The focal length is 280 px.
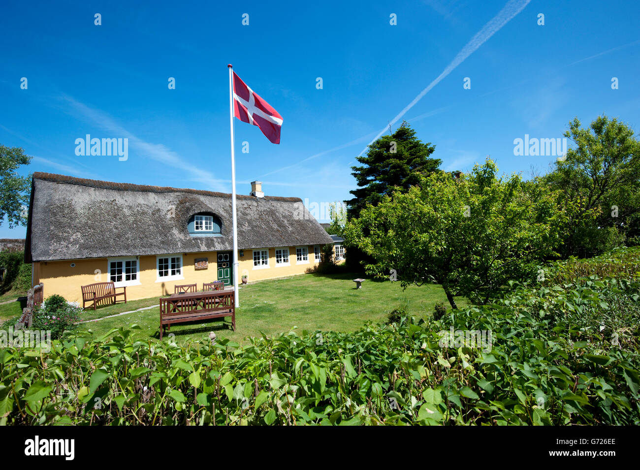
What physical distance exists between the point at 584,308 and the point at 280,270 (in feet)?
71.5

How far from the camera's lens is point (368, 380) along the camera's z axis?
187 centimetres

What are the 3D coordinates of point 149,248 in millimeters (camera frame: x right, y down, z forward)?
(-9634, 781, 16094)

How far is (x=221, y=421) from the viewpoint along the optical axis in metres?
1.62

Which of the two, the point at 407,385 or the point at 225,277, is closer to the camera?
the point at 407,385

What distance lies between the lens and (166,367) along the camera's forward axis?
2.07 m

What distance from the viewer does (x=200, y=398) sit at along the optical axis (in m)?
1.62

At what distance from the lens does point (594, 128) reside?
19.8 metres

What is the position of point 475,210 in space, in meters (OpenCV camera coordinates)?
(3.96, -0.63, 7.24)

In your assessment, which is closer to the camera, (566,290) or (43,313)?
(566,290)

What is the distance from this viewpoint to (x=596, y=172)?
18.8 m

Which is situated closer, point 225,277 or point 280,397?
point 280,397

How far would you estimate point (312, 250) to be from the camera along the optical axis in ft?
87.7

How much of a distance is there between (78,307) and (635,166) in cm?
3241

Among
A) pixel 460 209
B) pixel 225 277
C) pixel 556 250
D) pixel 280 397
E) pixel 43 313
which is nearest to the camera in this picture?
pixel 280 397

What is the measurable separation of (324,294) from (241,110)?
10.1 meters

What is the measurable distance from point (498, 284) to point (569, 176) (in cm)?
1795

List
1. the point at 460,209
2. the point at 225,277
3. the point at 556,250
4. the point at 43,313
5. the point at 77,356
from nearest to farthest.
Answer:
the point at 77,356
the point at 460,209
the point at 43,313
the point at 556,250
the point at 225,277

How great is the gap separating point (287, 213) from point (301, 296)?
12.6 metres

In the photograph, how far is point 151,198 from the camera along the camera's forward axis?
18.7 metres

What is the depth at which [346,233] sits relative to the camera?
2416 cm

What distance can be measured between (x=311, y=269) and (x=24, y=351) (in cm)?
2433

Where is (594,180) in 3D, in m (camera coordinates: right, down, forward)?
(18.28, -3.61, 18.92)
